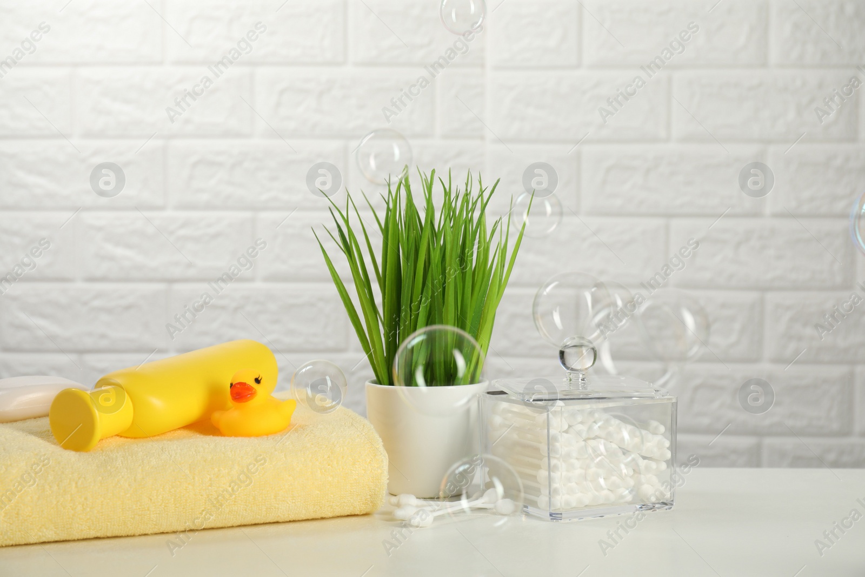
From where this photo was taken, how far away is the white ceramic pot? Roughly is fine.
77 cm.
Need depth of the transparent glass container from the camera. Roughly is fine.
71 cm.
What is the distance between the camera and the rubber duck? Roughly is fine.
75 cm.
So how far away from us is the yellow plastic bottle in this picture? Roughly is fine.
74 cm.
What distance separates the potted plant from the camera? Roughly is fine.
78 cm.
